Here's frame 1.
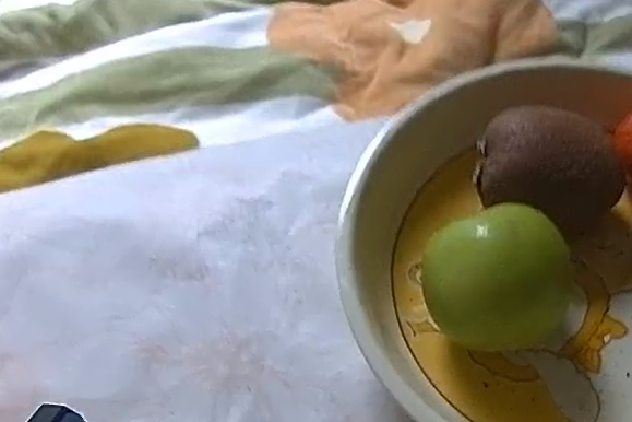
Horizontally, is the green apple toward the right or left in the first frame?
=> right
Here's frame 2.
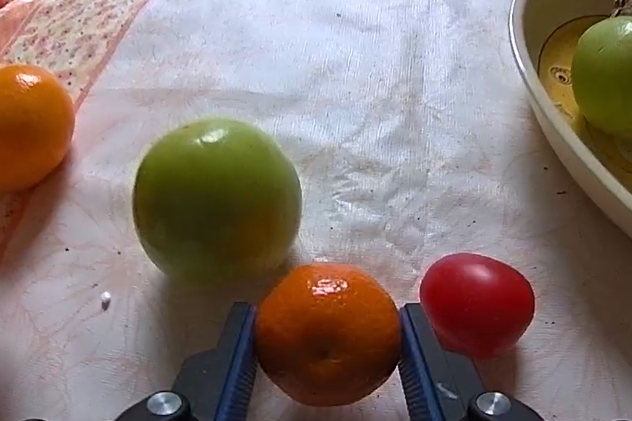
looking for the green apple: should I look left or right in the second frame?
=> left
